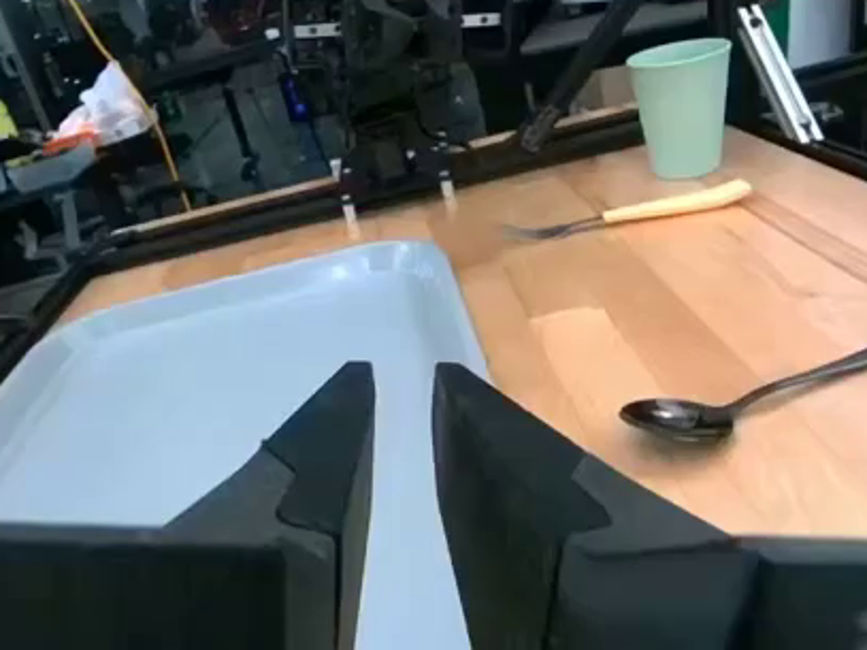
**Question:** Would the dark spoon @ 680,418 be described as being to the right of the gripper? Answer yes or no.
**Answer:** yes

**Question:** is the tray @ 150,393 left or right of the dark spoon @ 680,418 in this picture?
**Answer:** left

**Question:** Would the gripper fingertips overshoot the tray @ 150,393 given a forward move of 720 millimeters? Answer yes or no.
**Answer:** yes

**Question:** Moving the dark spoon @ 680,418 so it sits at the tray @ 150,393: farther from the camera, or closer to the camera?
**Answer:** farther

